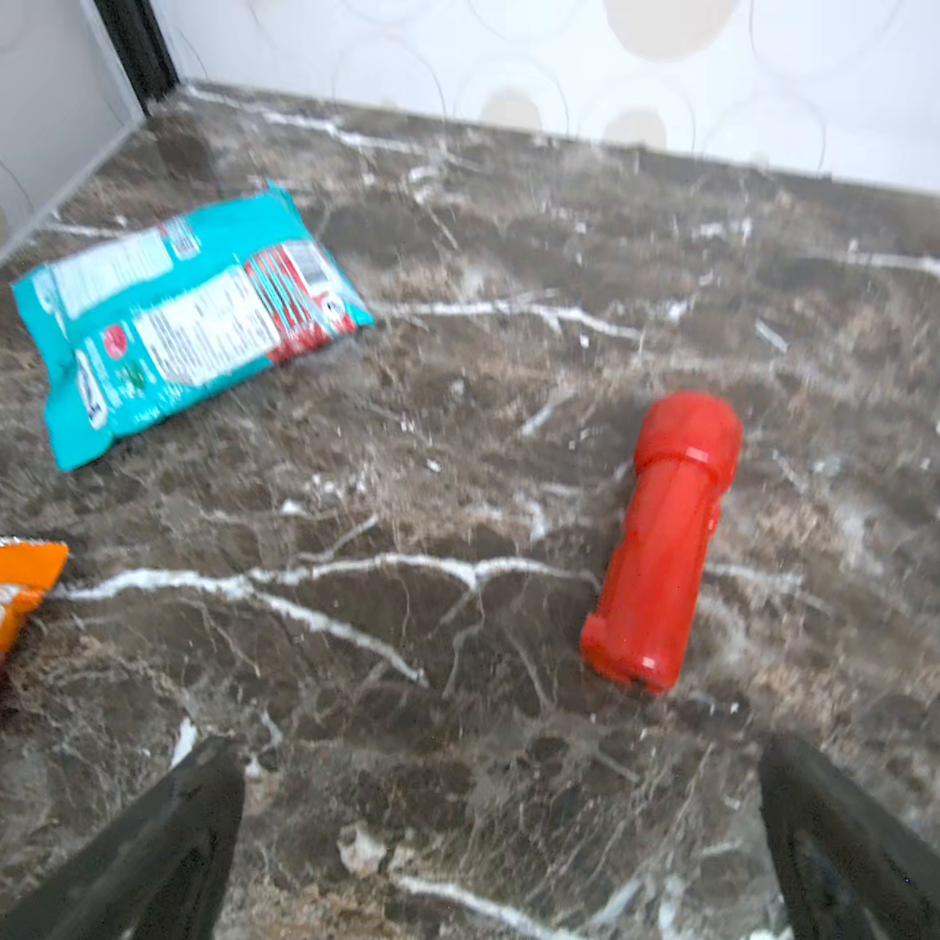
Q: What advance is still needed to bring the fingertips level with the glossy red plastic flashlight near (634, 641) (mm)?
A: 84 mm
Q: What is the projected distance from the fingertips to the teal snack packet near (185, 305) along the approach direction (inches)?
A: 8.7 in
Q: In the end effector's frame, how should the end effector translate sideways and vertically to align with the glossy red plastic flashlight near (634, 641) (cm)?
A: 5.0 cm to the right, 5.3 cm down
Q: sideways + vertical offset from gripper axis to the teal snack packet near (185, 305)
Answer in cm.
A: 16.4 cm to the left, 3.5 cm up
